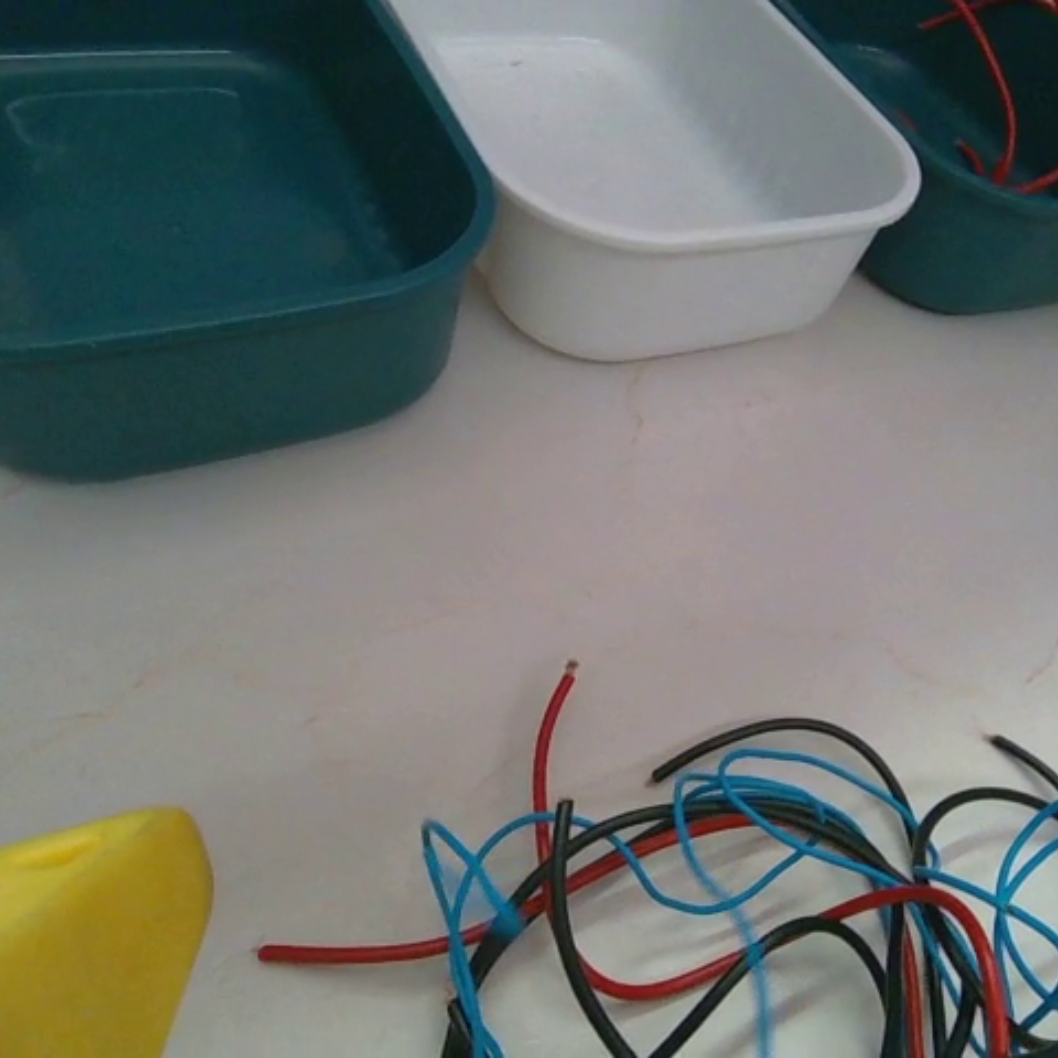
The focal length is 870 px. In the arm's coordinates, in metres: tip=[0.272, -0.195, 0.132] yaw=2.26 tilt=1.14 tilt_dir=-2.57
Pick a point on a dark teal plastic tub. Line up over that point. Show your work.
Dark teal plastic tub: pixel (206, 219)
Where the gripper would land: (516, 1031)
Error right in the picture ≈ -0.132 m
Error up in the picture ≈ 0.250 m
Picture right, in the arm's axes = (cos(yaw), sin(yaw)) = (cos(2.26), sin(2.26)) = (-0.636, 0.772)
Picture up, in the arm's axes = (-sin(yaw), cos(yaw)) = (-0.772, -0.636)
Move = error right × picture right + error up × picture up = -0.132 × (-0.636, 0.772) + 0.250 × (-0.772, -0.636) = (-0.109, -0.261) m
Target = tip + move = (0.272, -0.195) + (-0.109, -0.261) = (0.163, -0.456) m
Distance to move = √((-0.109)² + (-0.261)²) = 0.283 m
Lined up before the move (within 0.02 m)? 0.283 ≥ 0.02, so no
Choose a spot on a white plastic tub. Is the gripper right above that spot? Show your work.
White plastic tub: pixel (699, 181)
Where the gripper would land: (516, 1031)
Error right in the picture ≈ 0.057 m
Error up in the picture ≈ 0.333 m
Picture right, in the arm's axes = (cos(yaw), sin(yaw)) = (cos(2.26), sin(2.26)) = (-0.636, 0.772)
Picture up, in the arm's axes = (-sin(yaw), cos(yaw)) = (-0.772, -0.636)
Move = error right × picture right + error up × picture up = 0.057 × (-0.636, 0.772) + 0.333 × (-0.772, -0.636) = (-0.293, -0.168) m
Target = tip + move = (0.272, -0.195) + (-0.293, -0.168) = (-0.021, -0.363) m
Distance to move = √((-0.293)² + (-0.168)²) = 0.338 m
Lined up (within 0.02 m)? 0.338 ≥ 0.02, so no
